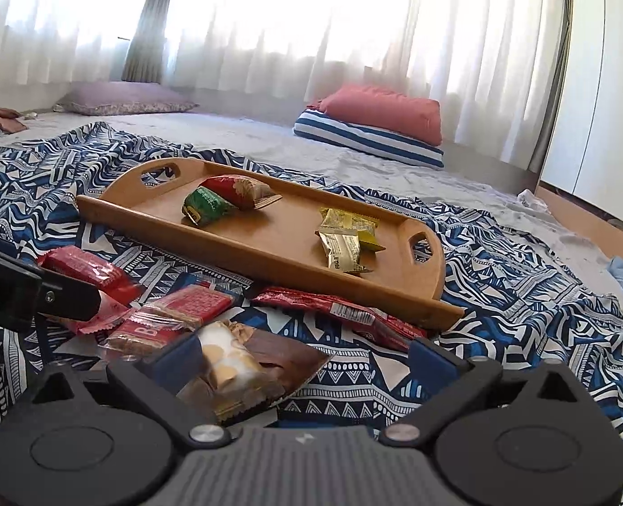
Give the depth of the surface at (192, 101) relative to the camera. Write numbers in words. one hundred sixty centimetres
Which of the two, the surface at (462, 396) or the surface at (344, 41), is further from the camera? the surface at (344, 41)
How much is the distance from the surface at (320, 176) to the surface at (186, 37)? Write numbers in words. one hundred sixty centimetres
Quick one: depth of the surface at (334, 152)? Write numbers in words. one hundred eleven centimetres
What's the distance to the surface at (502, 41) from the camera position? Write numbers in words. one hundred thirty centimetres
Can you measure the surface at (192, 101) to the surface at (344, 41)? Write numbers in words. eighty-seven centimetres
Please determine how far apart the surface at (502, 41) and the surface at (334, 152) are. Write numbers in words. one hundred twenty-four centimetres
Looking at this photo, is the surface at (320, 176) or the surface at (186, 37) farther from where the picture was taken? the surface at (186, 37)
